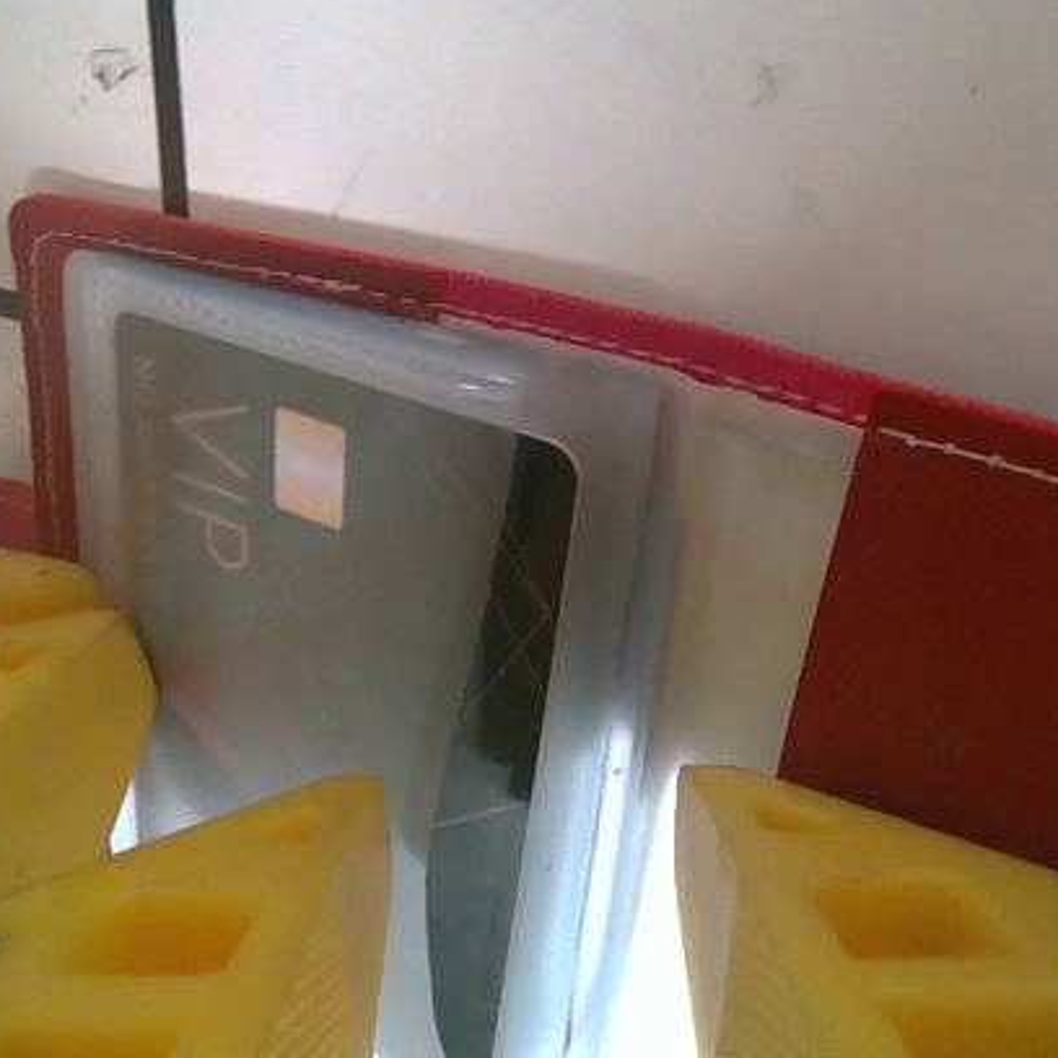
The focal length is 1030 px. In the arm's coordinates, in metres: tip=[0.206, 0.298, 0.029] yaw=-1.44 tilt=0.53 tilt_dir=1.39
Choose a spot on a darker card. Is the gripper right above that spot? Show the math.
Darker card: pixel (522, 618)
Going straight down, the gripper lands at: (553, 796)
Offset right in the picture: about -0.003 m
Offset up in the picture: about 0.018 m
Picture right, in the arm's axes = (cos(yaw), sin(yaw)) = (cos(-1.44), sin(-1.44)) = (0.130, -0.991)
Picture up, in the arm's axes = (-sin(yaw), cos(yaw)) = (0.991, 0.130)
Move = offset right * picture right + offset up * picture up = -0.003 * (0.130, -0.991) + 0.018 * (0.991, 0.130) = (0.017, 0.005) m
New position = tip + move = (0.206, 0.298) + (0.017, 0.005) = (0.223, 0.303) m
Distance to move = sqrt(0.017^2 + 0.005^2) = 0.018 m
Lined up (within 0.02 m)? 0.018 < 0.02, so yes
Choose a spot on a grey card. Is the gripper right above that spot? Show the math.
Grey card: pixel (328, 595)
Going straight down, the gripper lands at: (553, 796)
Offset right in the picture: about -0.025 m
Offset up in the picture: about 0.015 m
Picture right, in the arm's axes = (cos(yaw), sin(yaw)) = (cos(-1.44), sin(-1.44)) = (0.130, -0.991)
Picture up, in the arm's axes = (-sin(yaw), cos(yaw)) = (0.991, 0.130)
Move = offset right * picture right + offset up * picture up = -0.025 * (0.130, -0.991) + 0.015 * (0.991, 0.130) = (0.012, 0.027) m
New position = tip + move = (0.206, 0.298) + (0.012, 0.027) = (0.218, 0.325) m
Distance to move = sqrt(0.012^2 + 0.027^2) = 0.030 m
Lined up (within 0.02 m)? 0.030 >= 0.02, so no
